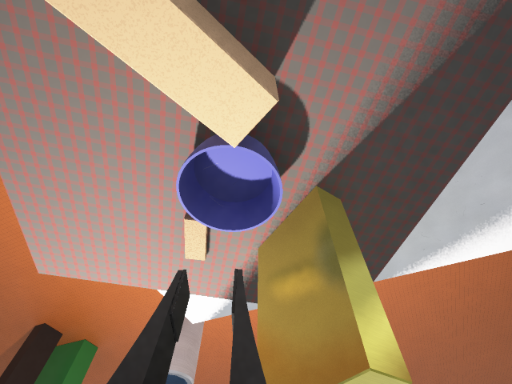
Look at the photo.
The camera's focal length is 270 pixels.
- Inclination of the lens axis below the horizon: 54°
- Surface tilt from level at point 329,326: 90°
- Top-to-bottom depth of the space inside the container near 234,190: 0.03 m
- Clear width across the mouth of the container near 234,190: 0.08 m
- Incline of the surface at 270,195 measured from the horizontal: 80°
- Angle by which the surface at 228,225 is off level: 85°
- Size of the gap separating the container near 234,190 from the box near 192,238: 0.02 m
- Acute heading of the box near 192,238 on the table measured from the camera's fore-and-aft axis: 7°
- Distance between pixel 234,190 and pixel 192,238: 0.07 m
